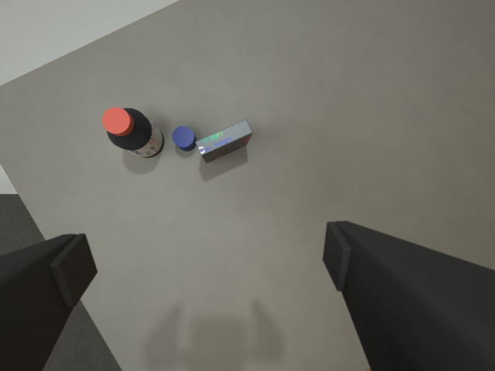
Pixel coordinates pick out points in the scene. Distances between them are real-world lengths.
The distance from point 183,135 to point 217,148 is 8 cm.
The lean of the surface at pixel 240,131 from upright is 90 degrees.
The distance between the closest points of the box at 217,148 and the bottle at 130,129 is 6 cm.
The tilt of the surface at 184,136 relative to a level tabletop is 0 degrees.
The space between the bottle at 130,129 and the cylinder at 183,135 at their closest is 2 cm.
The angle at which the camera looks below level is 85 degrees.
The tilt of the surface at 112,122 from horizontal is 0 degrees.
